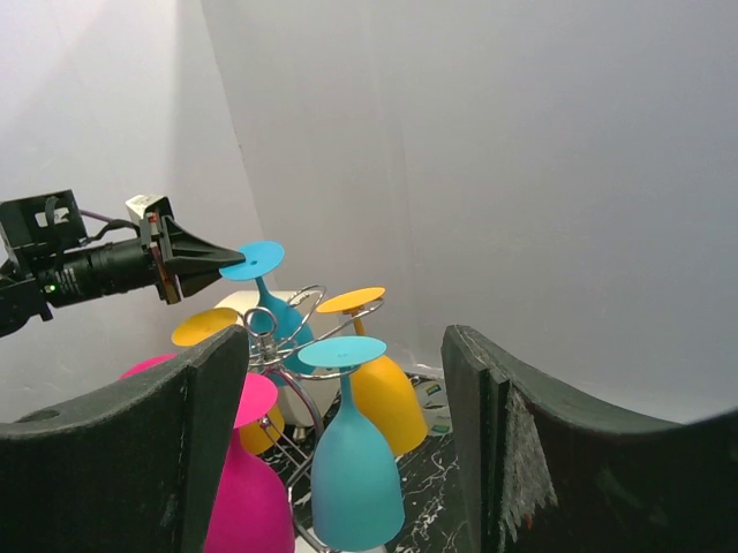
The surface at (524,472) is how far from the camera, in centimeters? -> 7.8 centimeters
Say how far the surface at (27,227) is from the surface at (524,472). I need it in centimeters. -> 51.9 centimeters
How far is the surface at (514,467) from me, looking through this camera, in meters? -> 0.083 meters
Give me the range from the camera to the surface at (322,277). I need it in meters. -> 1.054 meters
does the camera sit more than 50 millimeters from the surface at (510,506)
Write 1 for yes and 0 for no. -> 1
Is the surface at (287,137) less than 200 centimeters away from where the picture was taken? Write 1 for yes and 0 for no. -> 1
